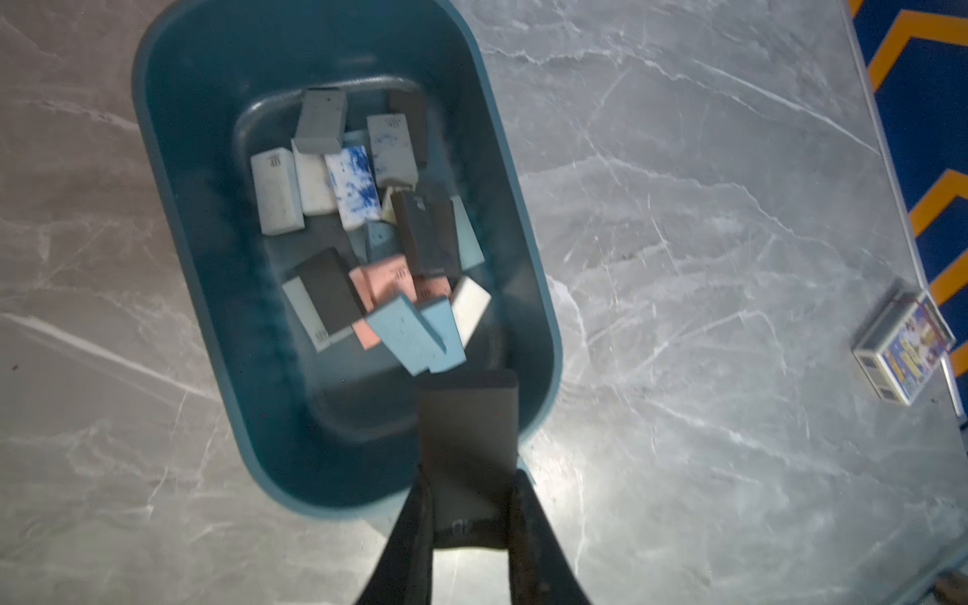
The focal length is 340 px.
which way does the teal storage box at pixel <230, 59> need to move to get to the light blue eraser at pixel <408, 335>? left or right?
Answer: Right.
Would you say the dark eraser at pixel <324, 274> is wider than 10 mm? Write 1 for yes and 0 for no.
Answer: 1
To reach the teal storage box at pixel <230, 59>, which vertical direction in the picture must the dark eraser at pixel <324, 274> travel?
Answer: Up.
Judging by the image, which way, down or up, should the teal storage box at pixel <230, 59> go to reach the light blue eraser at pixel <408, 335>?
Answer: Down.
